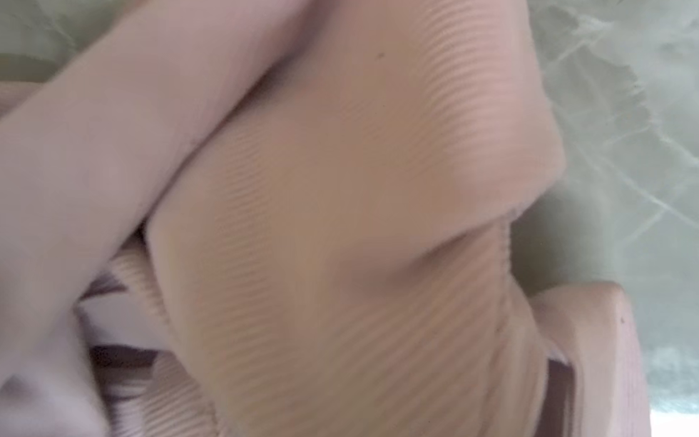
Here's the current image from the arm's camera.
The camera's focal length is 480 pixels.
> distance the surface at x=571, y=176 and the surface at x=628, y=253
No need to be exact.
approx. 0.03 m
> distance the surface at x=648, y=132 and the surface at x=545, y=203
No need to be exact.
approx. 0.04 m
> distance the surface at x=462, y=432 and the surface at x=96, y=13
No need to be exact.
approx. 0.17 m
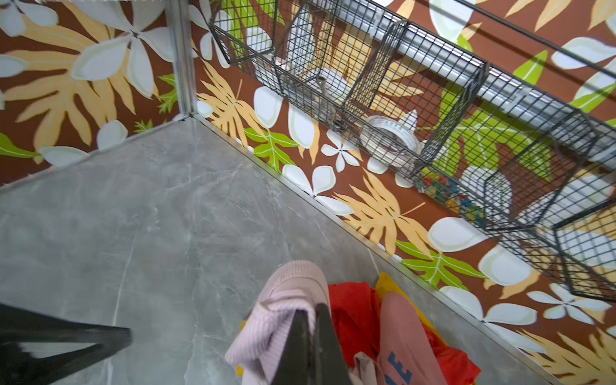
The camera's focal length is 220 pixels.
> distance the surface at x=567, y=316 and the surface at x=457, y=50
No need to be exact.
approx. 0.52 m
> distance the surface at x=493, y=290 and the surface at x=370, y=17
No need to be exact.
approx. 0.56 m
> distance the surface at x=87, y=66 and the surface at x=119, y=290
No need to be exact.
approx. 0.43 m
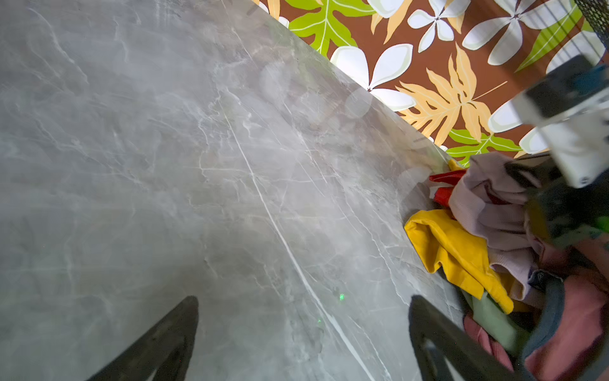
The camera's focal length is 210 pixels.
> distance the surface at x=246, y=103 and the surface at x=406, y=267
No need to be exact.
approx. 0.28 m
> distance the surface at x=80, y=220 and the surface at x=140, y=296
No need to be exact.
approx. 0.06 m
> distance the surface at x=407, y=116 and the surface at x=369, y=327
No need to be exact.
approx. 0.50 m
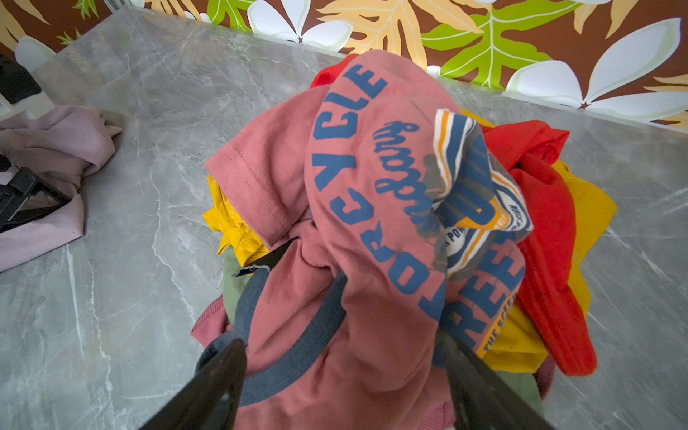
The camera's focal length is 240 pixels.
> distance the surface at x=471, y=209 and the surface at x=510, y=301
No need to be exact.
approx. 0.06 m
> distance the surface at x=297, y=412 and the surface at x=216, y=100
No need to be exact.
approx. 0.42 m
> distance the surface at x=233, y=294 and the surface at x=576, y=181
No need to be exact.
approx. 0.39 m
